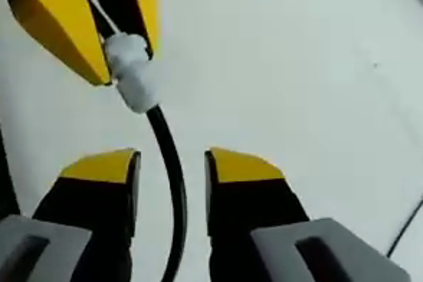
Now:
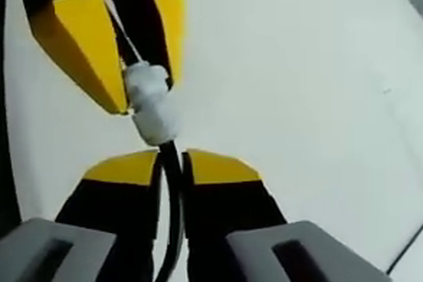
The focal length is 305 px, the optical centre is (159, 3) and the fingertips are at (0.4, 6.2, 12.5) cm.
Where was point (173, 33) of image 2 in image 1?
[147, 4]
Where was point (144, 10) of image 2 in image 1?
out of view
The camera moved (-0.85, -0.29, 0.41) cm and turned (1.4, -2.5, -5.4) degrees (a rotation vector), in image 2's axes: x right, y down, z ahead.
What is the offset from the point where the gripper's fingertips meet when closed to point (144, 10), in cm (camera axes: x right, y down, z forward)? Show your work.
Same point in image 1: out of view, so can't triangulate
Estimated depth ≈ 13.2 cm
Right of the camera = (x - centre x) × depth / focal length = (144 - 159) × 13.2 / 305 = -0.6 cm
Down from the camera = (y - centre y) × depth / focal length = (10 - 3) × 13.2 / 305 = 0.3 cm
From the fingertips = (right, down, depth) - fingertips = (-0.6, 0.3, 13.2) - (0.4, 6.2, 12.5) = (-1.0, -5.9, 0.7) cm
Between the fingers? no
